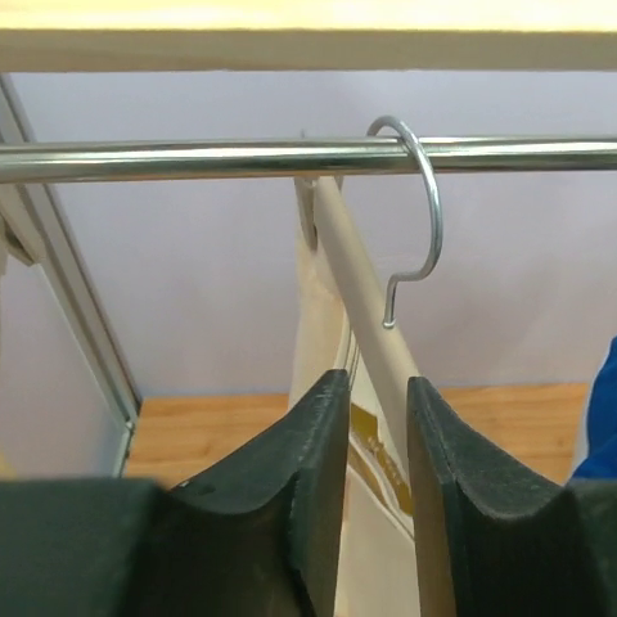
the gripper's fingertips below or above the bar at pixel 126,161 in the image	below
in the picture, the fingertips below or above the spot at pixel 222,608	above
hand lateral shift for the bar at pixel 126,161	left: 61 mm
